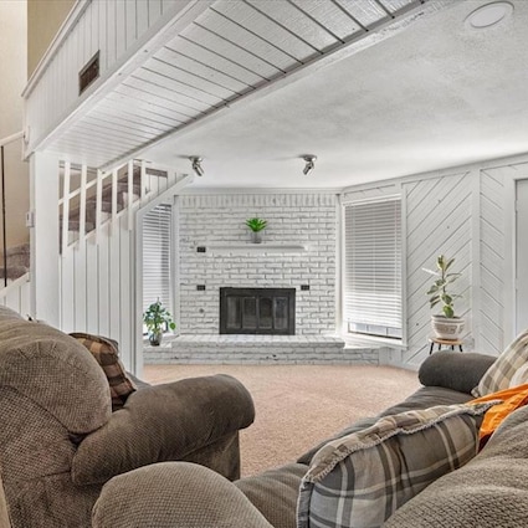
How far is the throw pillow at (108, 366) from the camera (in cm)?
163.8
